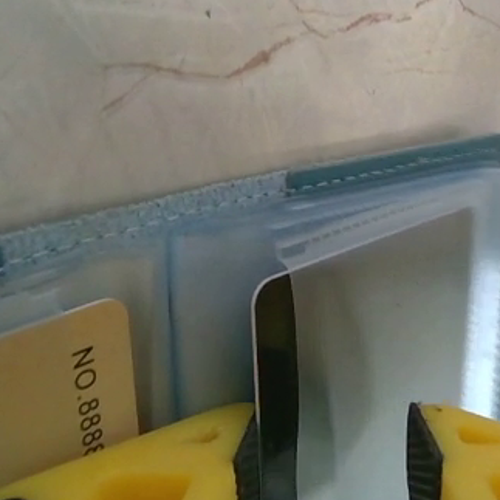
Q: Which of the card holder @ (383, 163) and the black card @ (277, 414) is the closer one to the gripper's fingertips?
A: The black card.
Q: With fingertips that can travel 0.096 m in a straight line, would the gripper fail to reach the tan card @ (2, 398)? Write 1 for yes and 0 for no.
A: 0
